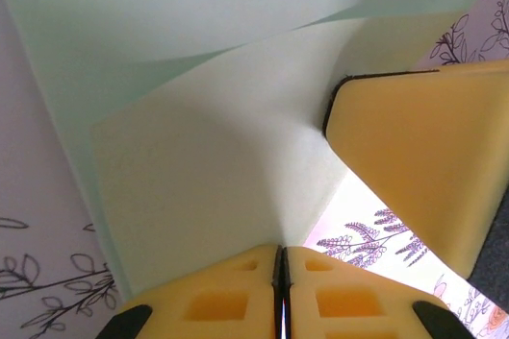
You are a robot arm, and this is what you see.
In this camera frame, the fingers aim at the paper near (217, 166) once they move up.
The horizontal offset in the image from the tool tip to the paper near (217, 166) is 0.5 in to the left.
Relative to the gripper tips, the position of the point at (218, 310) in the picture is lower.
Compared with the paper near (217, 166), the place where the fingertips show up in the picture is lower.
